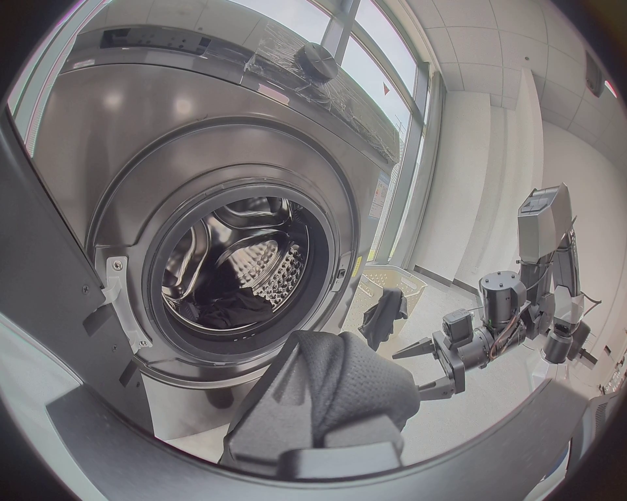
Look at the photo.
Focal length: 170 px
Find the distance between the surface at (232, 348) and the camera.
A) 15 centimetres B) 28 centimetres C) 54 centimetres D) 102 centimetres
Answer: B)
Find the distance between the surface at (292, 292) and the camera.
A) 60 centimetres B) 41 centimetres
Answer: B)
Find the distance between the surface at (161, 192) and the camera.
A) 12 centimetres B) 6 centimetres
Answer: A)
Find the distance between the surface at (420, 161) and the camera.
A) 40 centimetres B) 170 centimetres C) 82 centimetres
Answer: B)
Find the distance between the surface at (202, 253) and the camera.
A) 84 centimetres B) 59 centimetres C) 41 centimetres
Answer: C)
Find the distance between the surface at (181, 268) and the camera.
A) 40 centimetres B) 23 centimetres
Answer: A)
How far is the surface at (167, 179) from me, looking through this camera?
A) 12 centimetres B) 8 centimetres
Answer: A)
